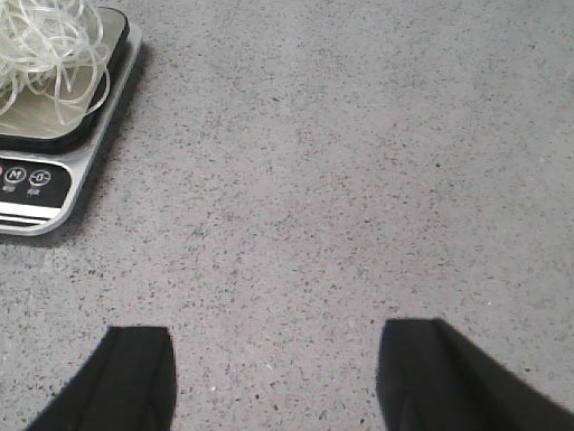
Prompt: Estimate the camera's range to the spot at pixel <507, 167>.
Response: 38.5 cm

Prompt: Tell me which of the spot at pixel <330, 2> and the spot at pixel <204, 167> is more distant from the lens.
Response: The spot at pixel <330, 2>

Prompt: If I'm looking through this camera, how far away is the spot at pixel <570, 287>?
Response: 32.8 cm

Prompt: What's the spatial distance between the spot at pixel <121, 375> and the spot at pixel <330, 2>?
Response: 46.9 cm

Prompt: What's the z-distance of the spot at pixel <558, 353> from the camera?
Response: 30.1 cm

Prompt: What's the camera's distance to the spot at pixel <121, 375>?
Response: 8.9 cm

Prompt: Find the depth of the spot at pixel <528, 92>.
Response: 43.7 cm

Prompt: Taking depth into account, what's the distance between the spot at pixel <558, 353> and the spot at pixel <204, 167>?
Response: 23.4 cm

